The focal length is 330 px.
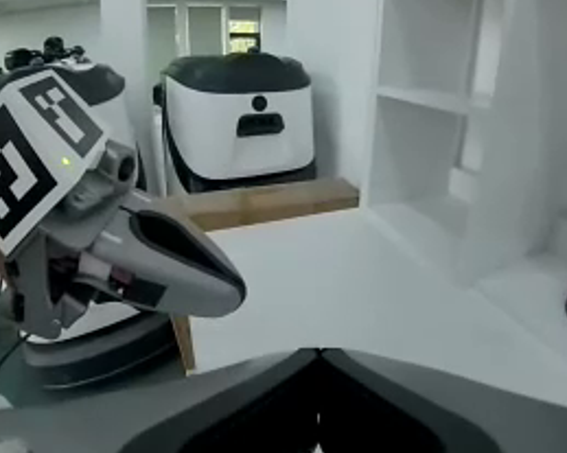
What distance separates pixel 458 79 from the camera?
0.58 meters

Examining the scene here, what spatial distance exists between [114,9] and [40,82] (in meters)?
1.70

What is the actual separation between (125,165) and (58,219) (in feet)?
0.20

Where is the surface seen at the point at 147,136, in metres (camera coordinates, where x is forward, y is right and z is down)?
(1.672, -0.725, -0.460)

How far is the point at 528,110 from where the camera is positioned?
327mm

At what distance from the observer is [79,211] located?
0.18m

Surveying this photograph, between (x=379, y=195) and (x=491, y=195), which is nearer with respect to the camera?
(x=491, y=195)

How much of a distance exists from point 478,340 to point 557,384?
0.10 meters

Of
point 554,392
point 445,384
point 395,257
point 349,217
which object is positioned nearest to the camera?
point 445,384

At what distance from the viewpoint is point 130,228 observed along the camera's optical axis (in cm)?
20.7

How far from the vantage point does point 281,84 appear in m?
1.06

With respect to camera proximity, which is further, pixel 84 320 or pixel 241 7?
pixel 241 7

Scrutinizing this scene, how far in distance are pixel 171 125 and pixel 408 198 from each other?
87.1 centimetres

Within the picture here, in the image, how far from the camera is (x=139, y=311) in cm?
116.0

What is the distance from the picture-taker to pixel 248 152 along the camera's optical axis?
1110mm

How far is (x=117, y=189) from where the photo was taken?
21.1cm

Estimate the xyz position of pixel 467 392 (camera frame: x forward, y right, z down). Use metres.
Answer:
(0.073, 0.045, 0.044)

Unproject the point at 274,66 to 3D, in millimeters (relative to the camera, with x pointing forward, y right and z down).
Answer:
(1054, -39, -543)

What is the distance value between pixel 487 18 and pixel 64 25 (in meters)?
5.47

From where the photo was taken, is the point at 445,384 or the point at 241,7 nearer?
the point at 445,384

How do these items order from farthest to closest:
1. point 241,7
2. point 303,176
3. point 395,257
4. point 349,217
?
1. point 241,7
2. point 303,176
3. point 349,217
4. point 395,257

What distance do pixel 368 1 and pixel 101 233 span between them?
3.440 ft

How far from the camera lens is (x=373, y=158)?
0.60 m
